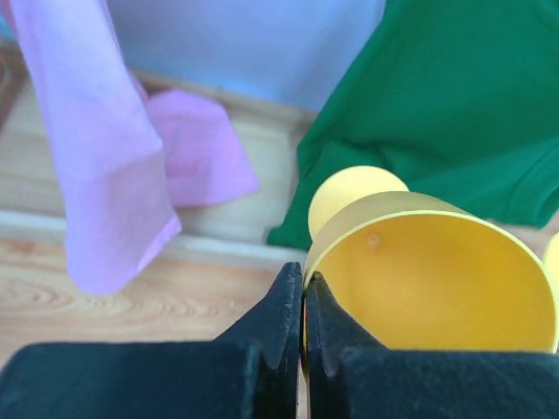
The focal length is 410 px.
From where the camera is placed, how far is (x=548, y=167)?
0.29 meters

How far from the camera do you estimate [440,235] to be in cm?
16.6

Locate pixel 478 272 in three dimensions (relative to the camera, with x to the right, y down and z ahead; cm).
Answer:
(7.8, 2.5, 15.5)

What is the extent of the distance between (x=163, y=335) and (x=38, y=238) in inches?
7.30

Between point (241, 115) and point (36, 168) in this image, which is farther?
point (241, 115)

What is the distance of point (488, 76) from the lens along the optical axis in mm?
333

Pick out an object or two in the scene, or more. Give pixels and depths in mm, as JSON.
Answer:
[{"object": "pink shirt", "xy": [91, 130], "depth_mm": 192}]

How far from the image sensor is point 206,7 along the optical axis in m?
0.53

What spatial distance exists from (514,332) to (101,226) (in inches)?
9.46

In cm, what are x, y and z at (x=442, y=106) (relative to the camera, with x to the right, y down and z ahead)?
(15.9, -10.0, 39.0)

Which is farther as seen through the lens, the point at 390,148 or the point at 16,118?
the point at 16,118

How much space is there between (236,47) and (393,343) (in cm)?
50.0

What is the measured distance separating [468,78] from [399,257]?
9.42 inches

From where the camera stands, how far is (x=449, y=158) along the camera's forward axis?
0.41 metres

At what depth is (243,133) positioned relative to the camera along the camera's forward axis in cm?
62.7

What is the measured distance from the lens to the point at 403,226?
0.18 metres

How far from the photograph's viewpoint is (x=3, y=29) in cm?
57.1
